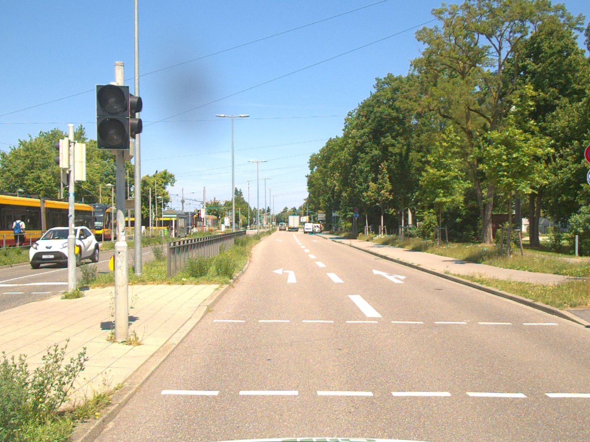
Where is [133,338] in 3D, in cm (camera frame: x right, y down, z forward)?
(-203, 141, 747)

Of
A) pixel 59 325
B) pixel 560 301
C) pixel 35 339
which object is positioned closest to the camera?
pixel 35 339

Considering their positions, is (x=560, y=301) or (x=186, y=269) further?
(x=186, y=269)

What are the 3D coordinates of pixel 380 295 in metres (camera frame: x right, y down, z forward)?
(1.86, 1.55, 12.97)

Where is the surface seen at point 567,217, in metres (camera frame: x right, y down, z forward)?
(14.23, -0.19, 31.08)

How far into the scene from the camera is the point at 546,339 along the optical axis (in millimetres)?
8121

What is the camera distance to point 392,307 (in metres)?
11.0

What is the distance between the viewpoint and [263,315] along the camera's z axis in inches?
396

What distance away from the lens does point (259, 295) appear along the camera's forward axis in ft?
42.7

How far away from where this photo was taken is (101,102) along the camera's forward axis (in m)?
7.04

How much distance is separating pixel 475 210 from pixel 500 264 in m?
23.7

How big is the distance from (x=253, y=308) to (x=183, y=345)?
335 cm

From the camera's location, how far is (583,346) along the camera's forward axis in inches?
301

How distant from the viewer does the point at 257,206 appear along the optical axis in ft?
231

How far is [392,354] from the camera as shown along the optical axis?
710 cm

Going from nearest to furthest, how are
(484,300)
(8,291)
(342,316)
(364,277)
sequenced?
(342,316) < (484,300) < (8,291) < (364,277)

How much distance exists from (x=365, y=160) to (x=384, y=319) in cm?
5089

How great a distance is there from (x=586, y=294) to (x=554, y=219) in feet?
70.6

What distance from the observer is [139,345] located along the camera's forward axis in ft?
23.7

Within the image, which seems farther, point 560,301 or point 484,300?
point 484,300

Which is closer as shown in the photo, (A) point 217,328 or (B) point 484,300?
(A) point 217,328

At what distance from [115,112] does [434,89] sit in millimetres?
35255

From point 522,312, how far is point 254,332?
16.4 ft
